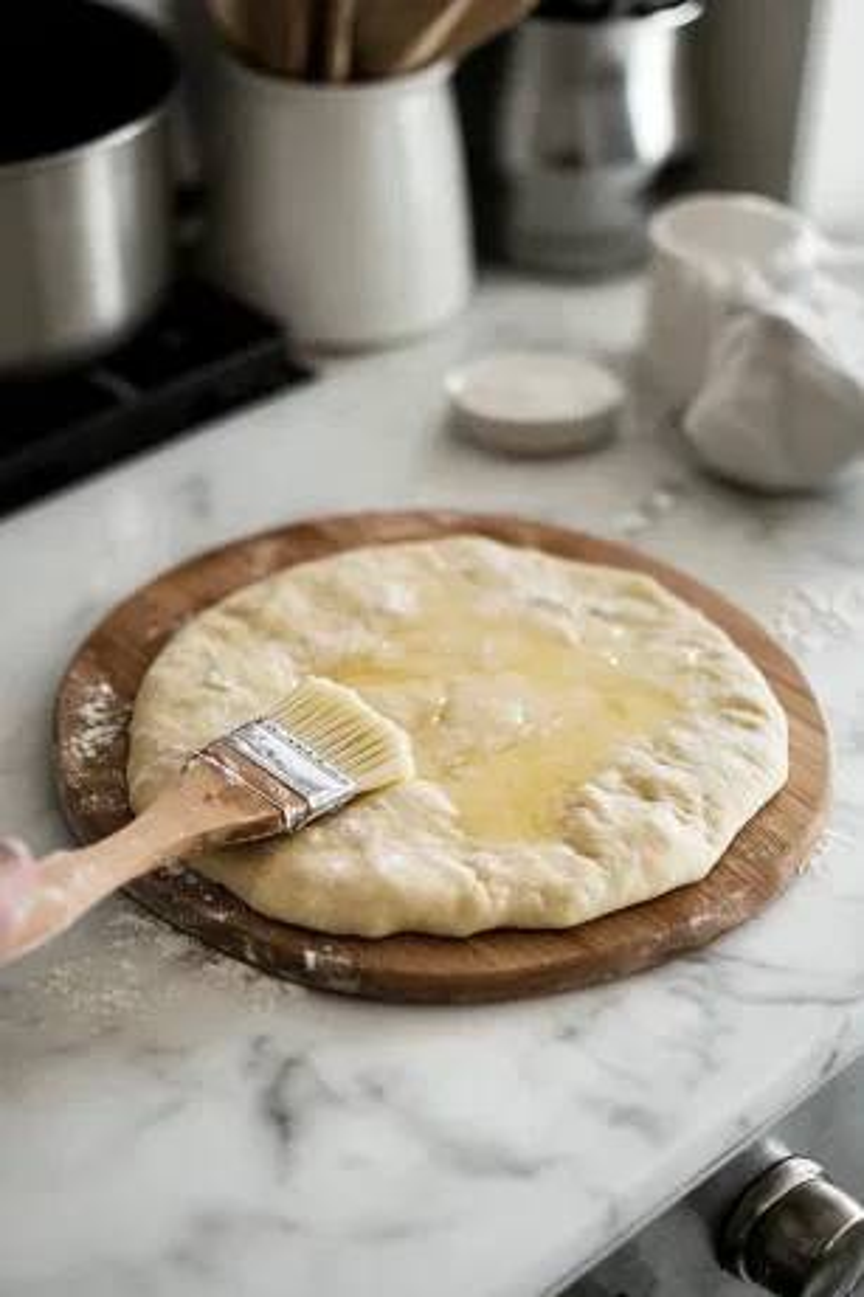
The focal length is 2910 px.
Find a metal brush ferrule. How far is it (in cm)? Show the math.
Pixel: (291, 766)
Opposite edges: (234, 730), (350, 800)
Span in pixels = √((350 - 234)² + (800 - 730)²) = 135 px
Physical span ≈ 5.3 cm
Depth = focal length × physical span / span in pixels = 2910 × 5.3 / 135 = 114.2 cm
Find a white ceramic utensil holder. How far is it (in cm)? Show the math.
Pixel: (341, 203)
Opposite edges: (226, 57), (434, 324)
Span in pixels = √((434 - 226)² + (324 - 57)²) = 338 px
Physical span ≈ 17.2 cm
Depth = focal length × physical span / span in pixels = 2910 × 17.2 / 338 = 148.1 cm
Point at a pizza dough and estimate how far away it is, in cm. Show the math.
Pixel: (496, 730)
Opposite edges: (136, 713), (783, 758)
Span in pixels = √((783 - 136)² + (758 - 713)²) = 649 px
Physical span ≈ 26.9 cm
Depth = focal length × physical span / span in pixels = 2910 × 26.9 / 649 = 120.6 cm
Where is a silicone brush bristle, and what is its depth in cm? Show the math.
Pixel: (347, 732)
Opposite edges: (288, 696), (409, 777)
Span in pixels = √((409 - 288)² + (777 - 696)²) = 146 px
Physical span ≈ 5.8 cm
Depth = focal length × physical span / span in pixels = 2910 × 5.8 / 146 = 115.6 cm
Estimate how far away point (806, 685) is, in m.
1.264
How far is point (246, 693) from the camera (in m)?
1.221
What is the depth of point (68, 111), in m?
1.495
